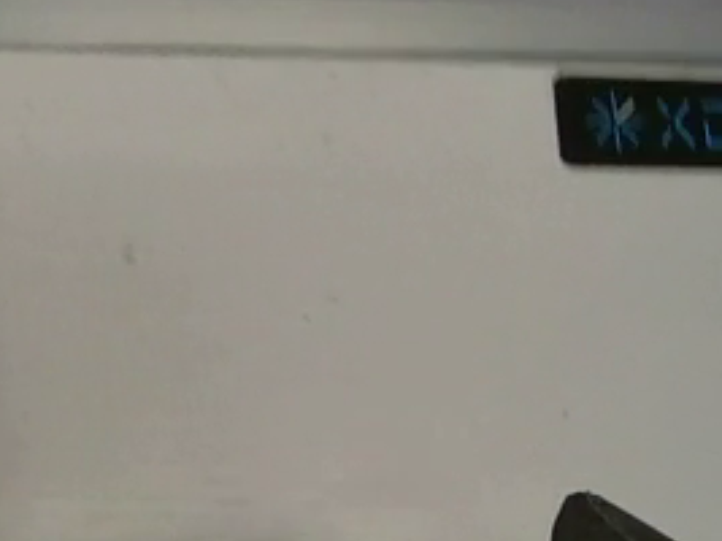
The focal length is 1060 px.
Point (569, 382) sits 0.34 metres from the camera.
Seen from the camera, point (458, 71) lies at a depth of 0.37 metres.
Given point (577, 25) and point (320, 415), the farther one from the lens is point (577, 25).
